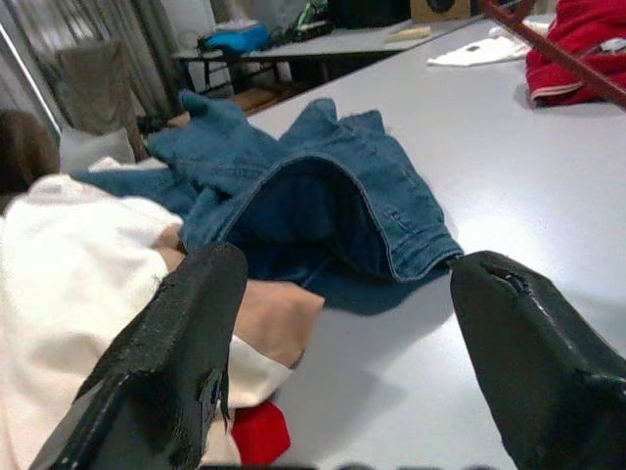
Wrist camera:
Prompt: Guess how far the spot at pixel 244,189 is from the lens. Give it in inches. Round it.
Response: Around 11 in.

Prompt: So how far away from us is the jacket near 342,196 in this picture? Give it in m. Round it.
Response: Around 0.23 m.

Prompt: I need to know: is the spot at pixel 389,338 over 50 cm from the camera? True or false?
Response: False.

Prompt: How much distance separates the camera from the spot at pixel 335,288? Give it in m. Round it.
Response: Around 0.27 m.

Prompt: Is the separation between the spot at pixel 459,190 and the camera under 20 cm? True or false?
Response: False.

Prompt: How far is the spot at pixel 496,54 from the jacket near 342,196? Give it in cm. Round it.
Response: Around 69 cm.

